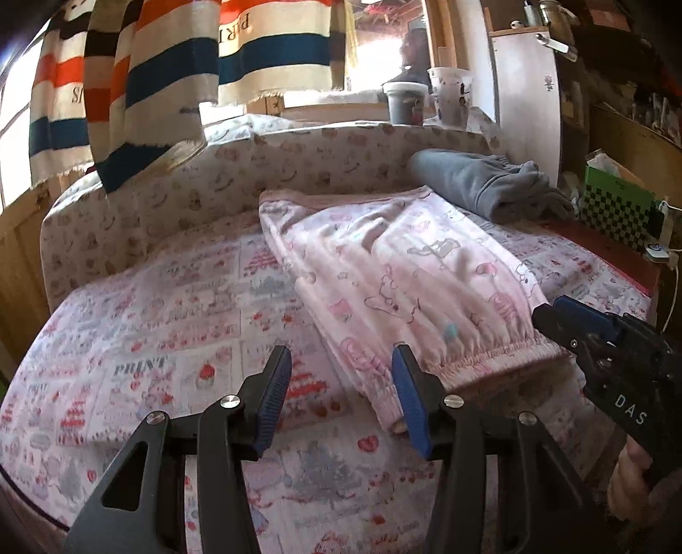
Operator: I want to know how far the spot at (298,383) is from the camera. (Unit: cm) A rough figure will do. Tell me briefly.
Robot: About 14 cm.
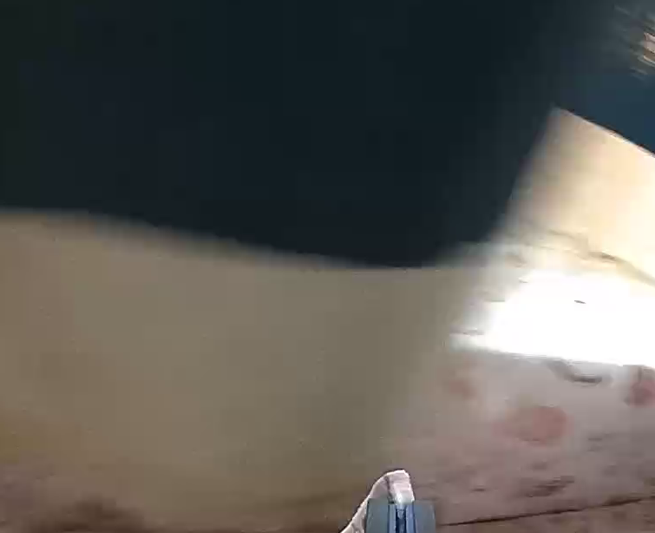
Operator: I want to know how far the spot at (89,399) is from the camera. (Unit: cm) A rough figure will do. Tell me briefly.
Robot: About 20 cm.
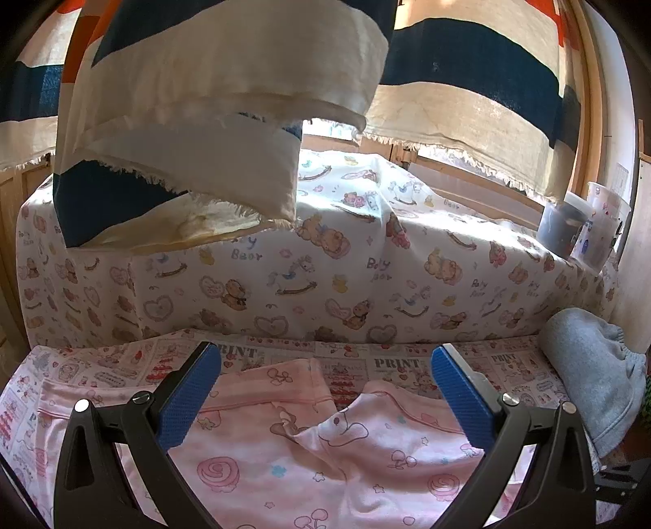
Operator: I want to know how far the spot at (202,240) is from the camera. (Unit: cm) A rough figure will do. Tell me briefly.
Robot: About 16 cm.
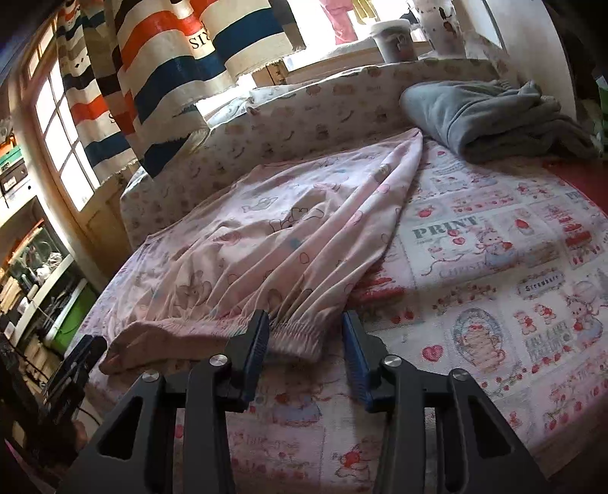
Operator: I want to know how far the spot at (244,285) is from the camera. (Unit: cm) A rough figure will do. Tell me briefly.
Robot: About 16 cm.
